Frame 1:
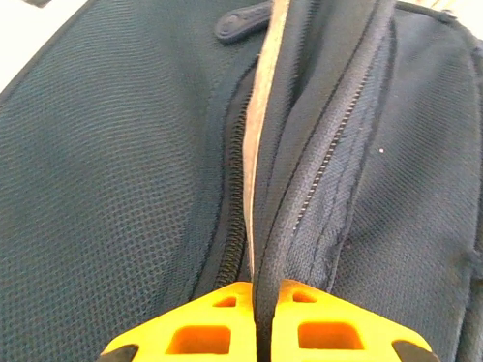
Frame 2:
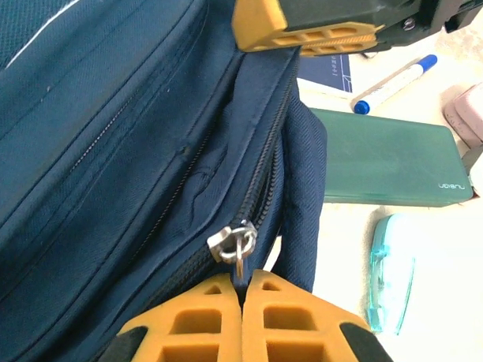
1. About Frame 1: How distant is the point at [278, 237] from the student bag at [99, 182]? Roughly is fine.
68 mm.
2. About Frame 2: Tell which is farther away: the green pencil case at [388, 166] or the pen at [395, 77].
The pen.
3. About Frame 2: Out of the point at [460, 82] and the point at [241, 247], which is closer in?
The point at [241, 247].
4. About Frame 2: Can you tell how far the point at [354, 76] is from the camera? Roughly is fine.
296 mm.
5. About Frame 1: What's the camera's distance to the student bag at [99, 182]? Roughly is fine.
121 mm.
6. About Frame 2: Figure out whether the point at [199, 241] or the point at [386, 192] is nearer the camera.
The point at [199, 241].
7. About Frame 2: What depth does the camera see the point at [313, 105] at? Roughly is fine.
270 mm.
